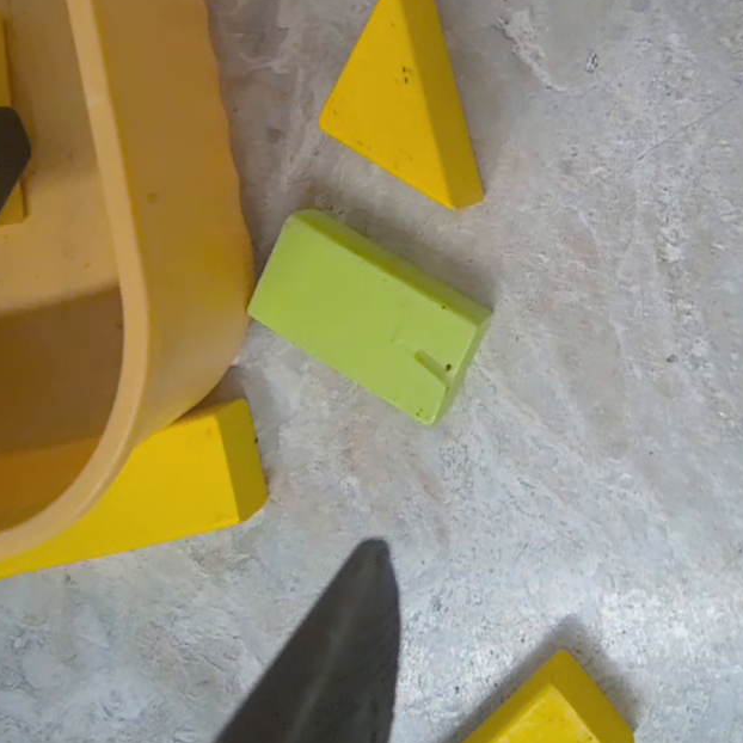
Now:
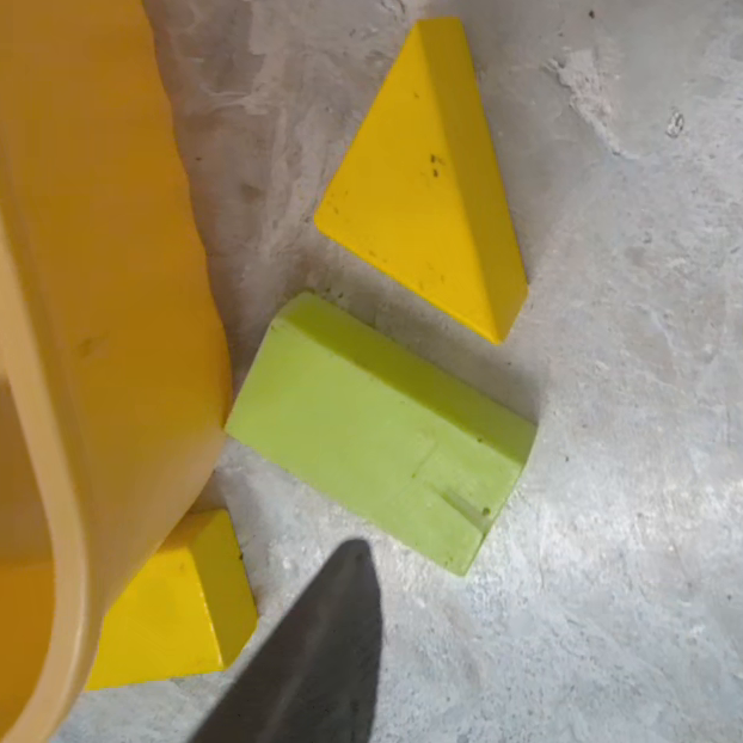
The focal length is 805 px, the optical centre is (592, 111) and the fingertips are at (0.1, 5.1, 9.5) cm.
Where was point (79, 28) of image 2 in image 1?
out of view
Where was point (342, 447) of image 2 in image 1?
[338, 318]
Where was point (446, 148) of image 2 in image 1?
[414, 63]
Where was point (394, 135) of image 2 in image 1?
[375, 53]
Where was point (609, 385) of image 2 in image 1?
[549, 274]
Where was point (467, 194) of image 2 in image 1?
[430, 99]
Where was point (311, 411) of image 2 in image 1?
[315, 289]
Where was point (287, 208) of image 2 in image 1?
[301, 145]
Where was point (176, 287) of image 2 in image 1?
[216, 191]
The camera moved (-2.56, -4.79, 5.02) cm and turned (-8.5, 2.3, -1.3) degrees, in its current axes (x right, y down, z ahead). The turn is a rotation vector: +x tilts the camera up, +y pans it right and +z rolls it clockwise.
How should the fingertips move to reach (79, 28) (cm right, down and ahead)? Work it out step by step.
In image 1: out of view, so can't triangulate
Depth by eye ≈ 14.9 cm
Right of the camera = (x − centre x) × depth / focal length = (79 − 592) × 14.9 / 805 = -9.5 cm
Down from the camera = (y − centre y) × depth / focal length = (28 − 111) × 14.9 / 805 = -1.5 cm
From the fingertips = (right, down, depth) − fingertips = (-9.5, -1.5, 14.9) − (0.1, 5.1, 9.5) = (-9.6, -6.6, 5.4) cm
Between the fingers? no
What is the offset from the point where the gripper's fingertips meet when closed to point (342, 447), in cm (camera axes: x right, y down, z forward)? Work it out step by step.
In image 1: (338, 318)
Lens distortion: small
Corrected for the turn = (338, 318) rotated by (8.5, -2.3, 1.3) degrees = (306, 190)
Shift in y = 190 − 447 = -257 px
Pixels from centre = 190 − 111 = 79 px
Depth = (focal length × move down − pixels from centre × move ahead) / shift = (805 × (-4.79) − 79 × 5.02) / (-257) = (-3855.95 − 396.58) / (-257) = -4252.53 / (-257) = 16.5 cm
Right of the camera ≈ -5.1 cm
Down from the camera ≈ 6.4 cm
From the fingertips = (right, down, depth) − fingertips = (-5.1, 6.4, 16.5) − (0.1, 5.1, 9.5) = (-5.2, 1.3, 7.0) cm
Between the fingers? no
